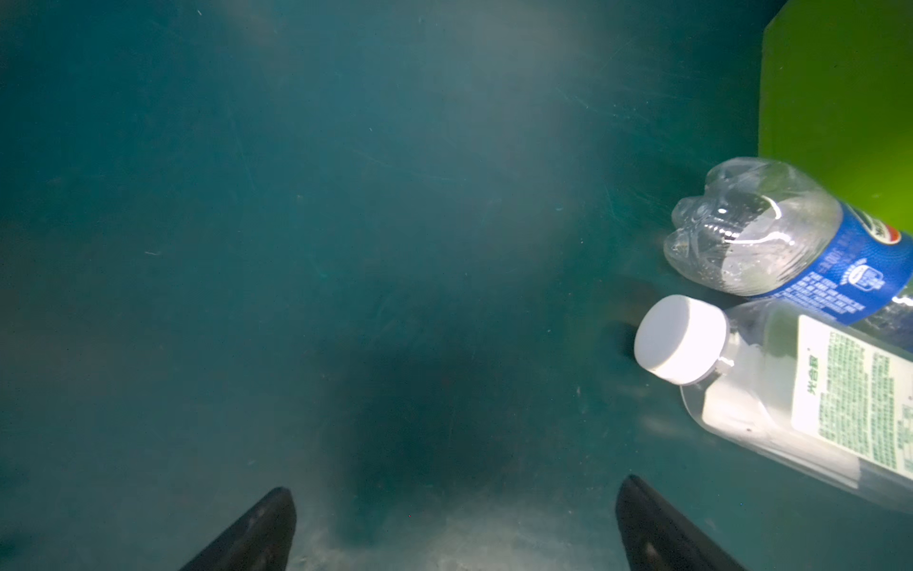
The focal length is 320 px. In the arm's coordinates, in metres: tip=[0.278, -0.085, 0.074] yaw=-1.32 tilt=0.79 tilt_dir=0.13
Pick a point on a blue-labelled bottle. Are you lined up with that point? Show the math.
Blue-labelled bottle: at (765, 239)
Where the gripper would land if lowered vertically: (430, 465)
Error right in the picture: about 0.154 m
Error up in the picture: about 0.094 m
Picture right, in the arm's axes = (cos(yaw), sin(yaw)) = (cos(-1.32), sin(-1.32)) = (0.248, -0.969)
Picture up, in the arm's axes = (-sin(yaw), cos(yaw)) = (0.969, 0.248)
Move = error right * picture right + error up * picture up = 0.154 * (0.248, -0.969) + 0.094 * (0.969, 0.248) = (0.129, -0.126) m
Goal = tip + move = (0.278, -0.085) + (0.129, -0.126) = (0.407, -0.211) m
Length of the move = sqrt(0.129^2 + (-0.126)^2) = 0.180 m
Lined up (within 0.02 m)? 0.180 >= 0.02, so no
